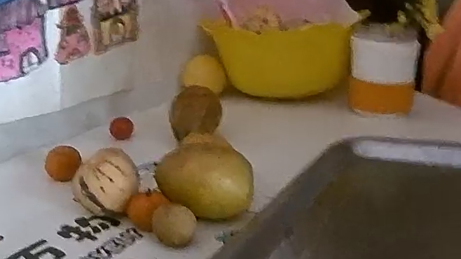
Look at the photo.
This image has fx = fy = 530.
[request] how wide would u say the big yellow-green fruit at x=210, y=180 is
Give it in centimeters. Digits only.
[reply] 6.5
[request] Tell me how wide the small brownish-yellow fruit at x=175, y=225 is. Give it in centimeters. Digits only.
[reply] 2.8
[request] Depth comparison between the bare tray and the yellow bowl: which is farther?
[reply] yellow bowl
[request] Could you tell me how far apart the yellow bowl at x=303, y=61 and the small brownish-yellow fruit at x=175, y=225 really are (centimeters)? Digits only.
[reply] 35.2
